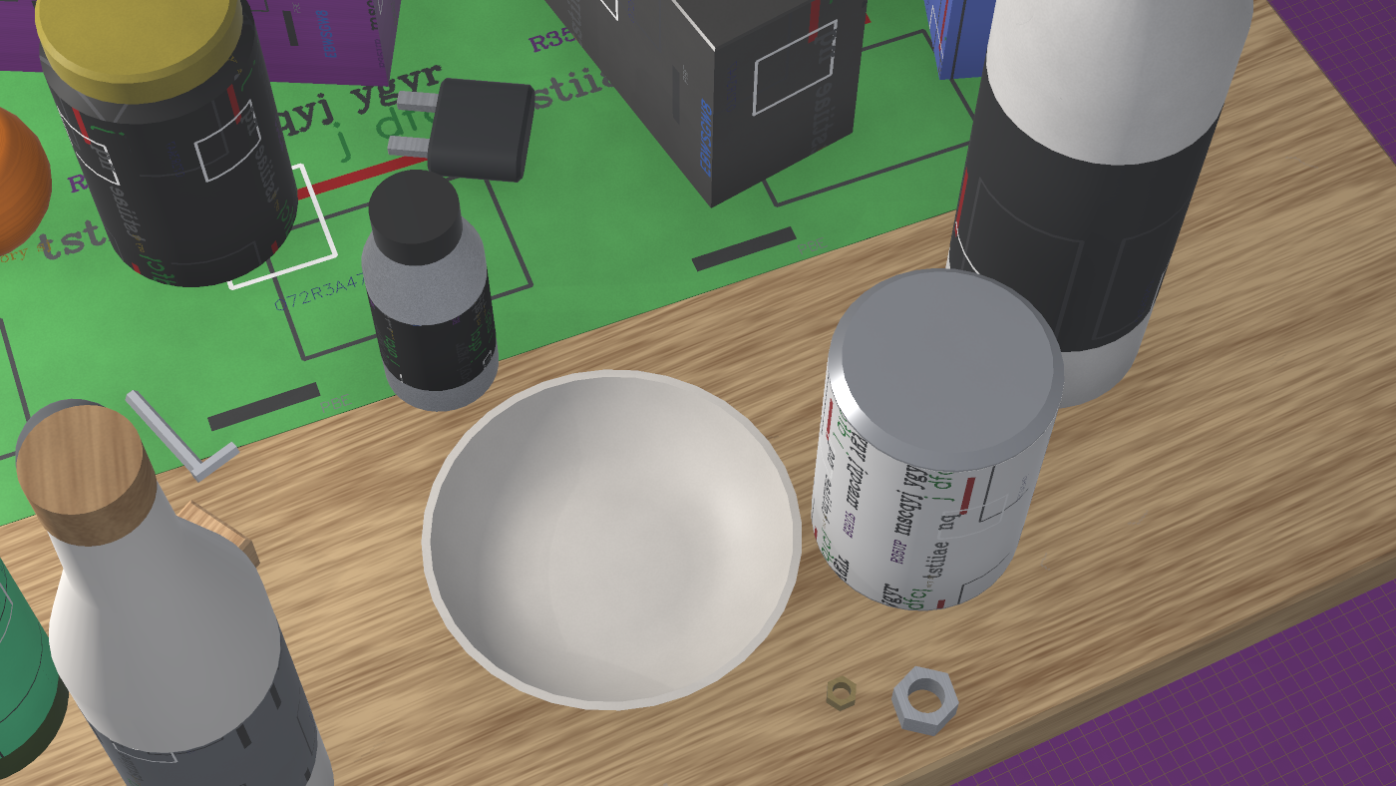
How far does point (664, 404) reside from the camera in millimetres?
782

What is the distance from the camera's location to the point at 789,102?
0.821 metres

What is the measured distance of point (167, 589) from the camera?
56.9cm

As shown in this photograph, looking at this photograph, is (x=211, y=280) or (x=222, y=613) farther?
(x=211, y=280)

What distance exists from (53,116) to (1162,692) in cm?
111.4

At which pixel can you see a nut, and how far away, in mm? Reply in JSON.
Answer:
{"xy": [841, 684], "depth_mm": 747}

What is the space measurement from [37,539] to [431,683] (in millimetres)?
152

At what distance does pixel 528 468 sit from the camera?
2.561 ft

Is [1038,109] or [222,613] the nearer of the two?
[222,613]

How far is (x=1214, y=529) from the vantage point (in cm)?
78.1

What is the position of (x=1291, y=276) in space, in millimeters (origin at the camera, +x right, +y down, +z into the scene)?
(225, -44, 836)

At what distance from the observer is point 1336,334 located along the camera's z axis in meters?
0.823

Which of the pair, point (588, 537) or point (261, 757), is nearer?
point (261, 757)

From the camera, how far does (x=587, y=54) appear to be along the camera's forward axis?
88.6 cm

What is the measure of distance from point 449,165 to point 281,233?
0.069 m

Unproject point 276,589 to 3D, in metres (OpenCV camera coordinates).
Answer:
(-0.147, 0.068, 0.767)

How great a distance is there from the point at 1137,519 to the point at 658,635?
0.578 feet

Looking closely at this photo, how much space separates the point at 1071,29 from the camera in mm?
641
